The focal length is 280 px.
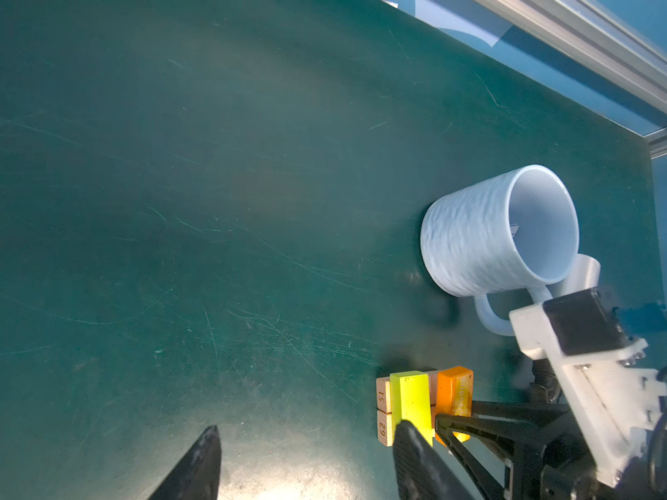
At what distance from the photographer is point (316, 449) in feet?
0.70

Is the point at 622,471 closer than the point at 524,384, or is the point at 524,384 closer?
the point at 622,471

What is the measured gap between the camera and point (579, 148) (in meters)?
0.45

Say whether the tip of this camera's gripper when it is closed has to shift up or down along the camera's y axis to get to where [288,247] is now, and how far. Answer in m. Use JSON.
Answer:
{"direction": "up", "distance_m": 0.060}

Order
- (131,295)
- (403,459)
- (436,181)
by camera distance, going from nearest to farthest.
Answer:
(403,459)
(131,295)
(436,181)

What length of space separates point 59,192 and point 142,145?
0.06 m

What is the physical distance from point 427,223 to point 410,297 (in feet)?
0.23

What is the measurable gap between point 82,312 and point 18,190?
81 millimetres

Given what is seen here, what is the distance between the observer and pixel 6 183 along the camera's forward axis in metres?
0.16

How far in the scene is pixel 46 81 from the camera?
179 mm

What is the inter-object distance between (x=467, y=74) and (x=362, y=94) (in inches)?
6.18

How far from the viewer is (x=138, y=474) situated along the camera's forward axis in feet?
0.53

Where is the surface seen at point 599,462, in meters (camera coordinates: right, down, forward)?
(0.139, 0.105, 0.153)

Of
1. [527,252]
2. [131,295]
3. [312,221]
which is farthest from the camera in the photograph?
[527,252]

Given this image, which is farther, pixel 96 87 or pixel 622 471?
pixel 96 87

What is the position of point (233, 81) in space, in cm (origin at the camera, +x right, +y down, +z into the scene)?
(-8.5, -12.9, 23.7)

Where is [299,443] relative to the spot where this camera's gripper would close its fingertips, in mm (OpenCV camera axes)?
(-18, 84, 120)

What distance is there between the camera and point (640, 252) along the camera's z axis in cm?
48.5

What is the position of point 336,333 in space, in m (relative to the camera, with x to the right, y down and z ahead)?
(0.001, 0.069, 0.239)

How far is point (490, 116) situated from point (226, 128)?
0.32m

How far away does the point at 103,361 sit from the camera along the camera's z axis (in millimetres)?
163

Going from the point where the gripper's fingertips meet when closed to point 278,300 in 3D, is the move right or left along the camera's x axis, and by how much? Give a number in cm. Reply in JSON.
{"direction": "left", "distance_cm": 3.5}

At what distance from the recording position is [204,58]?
230mm

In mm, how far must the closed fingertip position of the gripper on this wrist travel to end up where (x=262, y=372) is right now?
130

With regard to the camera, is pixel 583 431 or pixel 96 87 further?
pixel 96 87

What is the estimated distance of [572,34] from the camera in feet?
1.06

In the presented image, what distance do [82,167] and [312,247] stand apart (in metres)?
0.17
